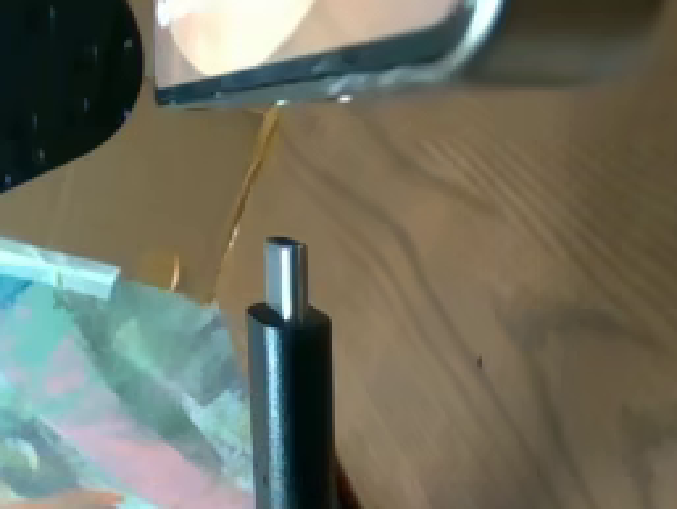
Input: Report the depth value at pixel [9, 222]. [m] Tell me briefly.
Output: The camera is 0.876m from pixel [9, 222].
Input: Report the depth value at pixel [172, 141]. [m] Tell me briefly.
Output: The camera is 0.878m from pixel [172, 141].
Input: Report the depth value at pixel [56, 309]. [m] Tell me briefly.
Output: The camera is 0.942m from pixel [56, 309].
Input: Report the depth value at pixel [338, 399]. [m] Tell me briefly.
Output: The camera is 0.575m from pixel [338, 399].
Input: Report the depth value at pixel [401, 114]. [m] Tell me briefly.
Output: The camera is 0.607m from pixel [401, 114].
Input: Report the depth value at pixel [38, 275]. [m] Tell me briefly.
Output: The camera is 0.911m from pixel [38, 275].
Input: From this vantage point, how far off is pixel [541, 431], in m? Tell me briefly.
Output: It's 0.391m away.
